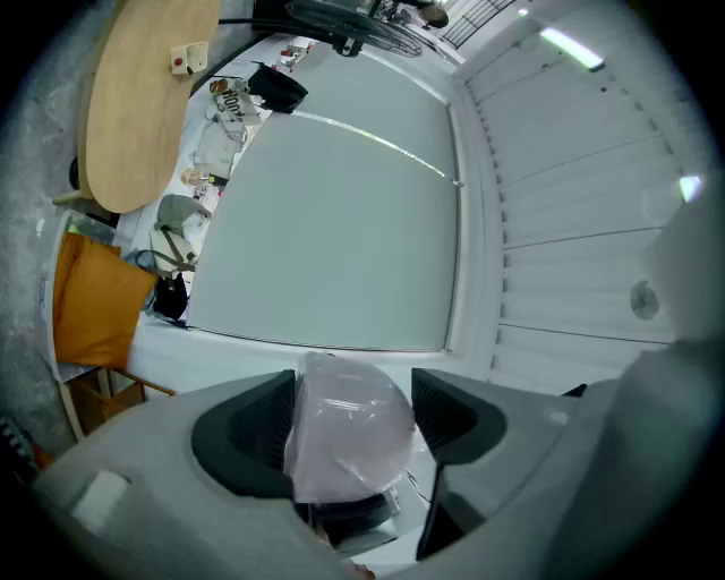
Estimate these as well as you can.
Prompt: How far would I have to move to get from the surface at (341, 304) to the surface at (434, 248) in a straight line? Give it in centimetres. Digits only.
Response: 96

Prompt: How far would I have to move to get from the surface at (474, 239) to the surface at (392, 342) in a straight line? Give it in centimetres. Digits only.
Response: 124

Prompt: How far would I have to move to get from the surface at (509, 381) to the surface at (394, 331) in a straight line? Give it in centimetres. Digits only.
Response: 111

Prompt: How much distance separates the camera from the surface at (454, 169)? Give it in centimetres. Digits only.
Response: 167

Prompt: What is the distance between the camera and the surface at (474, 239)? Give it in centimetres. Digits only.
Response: 143

